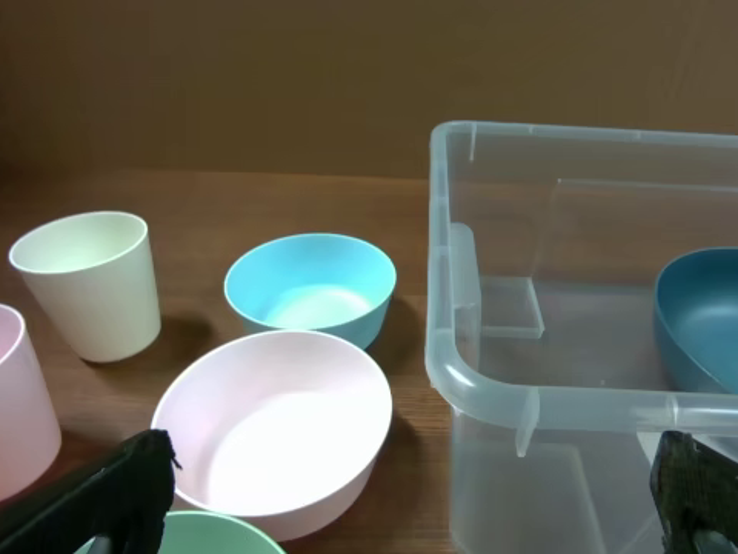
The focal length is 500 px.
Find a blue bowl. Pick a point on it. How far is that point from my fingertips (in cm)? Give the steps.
Where the fingertips would meet: at (411, 455), depth ≈ 9.5 cm
Blue bowl: at (311, 283), depth ≈ 42.1 cm
Forward = object depth - fingertip depth = 42.1 - 9.5 = 32.6 cm
Right of the fingertips ≈ -8.8 cm
Down from the fingertips ≈ -2.9 cm
Straight-line distance = √(forward² + right² + down²) = √(32.6² + (-8.8)² + (-2.9)²) = 33.9 cm
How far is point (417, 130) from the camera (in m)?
0.588
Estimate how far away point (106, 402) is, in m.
0.310
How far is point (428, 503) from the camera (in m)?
0.264
